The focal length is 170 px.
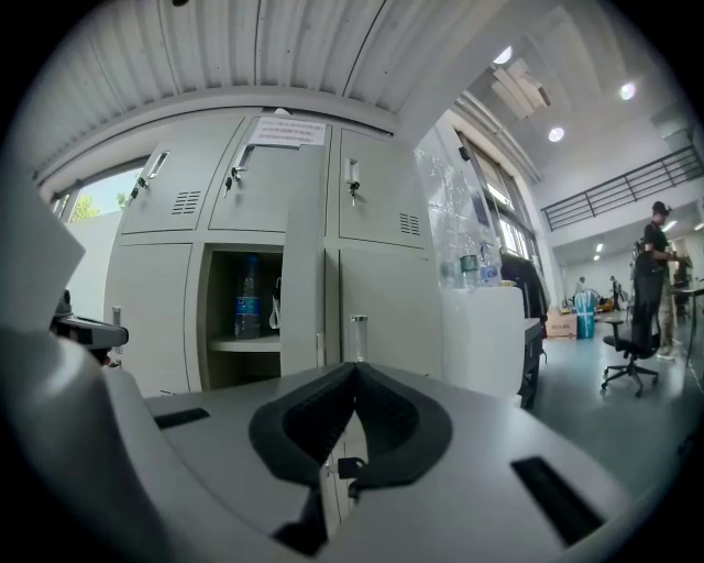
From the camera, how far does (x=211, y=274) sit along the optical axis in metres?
0.298

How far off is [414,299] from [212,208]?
52.6 centimetres

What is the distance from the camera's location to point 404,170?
48.9 cm

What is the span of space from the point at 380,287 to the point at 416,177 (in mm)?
424

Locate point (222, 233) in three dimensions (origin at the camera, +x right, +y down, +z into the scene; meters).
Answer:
(-0.276, -0.101, 0.288)

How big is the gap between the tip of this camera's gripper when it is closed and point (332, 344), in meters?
0.237

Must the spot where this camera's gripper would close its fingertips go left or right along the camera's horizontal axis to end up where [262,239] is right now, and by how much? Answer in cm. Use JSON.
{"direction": "left", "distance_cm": 18.6}

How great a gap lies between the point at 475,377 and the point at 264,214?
69.6cm

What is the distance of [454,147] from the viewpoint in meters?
1.561

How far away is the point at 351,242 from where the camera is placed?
38.0 centimetres

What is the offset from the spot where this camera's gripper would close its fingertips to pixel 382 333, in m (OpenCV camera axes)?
(0.070, 0.065, 0.259)

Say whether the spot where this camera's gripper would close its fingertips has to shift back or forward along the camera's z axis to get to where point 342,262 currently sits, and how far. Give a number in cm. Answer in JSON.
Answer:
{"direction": "forward", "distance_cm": 25.7}

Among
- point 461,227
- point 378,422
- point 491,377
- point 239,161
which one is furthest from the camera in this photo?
point 461,227

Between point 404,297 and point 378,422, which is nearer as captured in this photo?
point 378,422

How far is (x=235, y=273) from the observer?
0.414 metres

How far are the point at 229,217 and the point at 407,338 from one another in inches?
19.49

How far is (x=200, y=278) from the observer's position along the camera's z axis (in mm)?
264

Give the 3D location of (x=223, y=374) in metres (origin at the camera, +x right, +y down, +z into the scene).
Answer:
(-0.325, 0.230, 0.318)

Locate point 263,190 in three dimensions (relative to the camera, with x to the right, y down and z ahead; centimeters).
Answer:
(-21.2, -21.2, 33.0)

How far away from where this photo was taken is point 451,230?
0.565m

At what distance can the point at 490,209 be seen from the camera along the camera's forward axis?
2057 millimetres

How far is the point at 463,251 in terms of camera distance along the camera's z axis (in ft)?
1.762

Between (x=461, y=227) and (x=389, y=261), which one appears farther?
(x=461, y=227)

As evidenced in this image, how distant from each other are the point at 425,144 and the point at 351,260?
1.811 m

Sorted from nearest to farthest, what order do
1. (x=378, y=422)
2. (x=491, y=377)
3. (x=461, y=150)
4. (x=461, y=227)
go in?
(x=378, y=422) < (x=491, y=377) < (x=461, y=227) < (x=461, y=150)

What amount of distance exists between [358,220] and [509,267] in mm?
1776

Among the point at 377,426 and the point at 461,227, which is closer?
the point at 377,426
